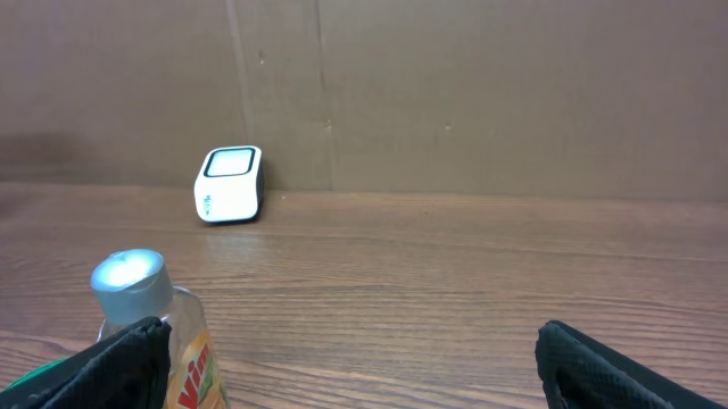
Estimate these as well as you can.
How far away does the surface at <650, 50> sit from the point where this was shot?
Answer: Approximately 0.490 meters.
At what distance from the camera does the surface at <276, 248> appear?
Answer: Its depth is about 0.491 meters.
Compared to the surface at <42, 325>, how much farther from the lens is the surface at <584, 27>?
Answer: Around 0.118 meters, I think.
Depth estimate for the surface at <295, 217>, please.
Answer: Looks like 0.569 meters.
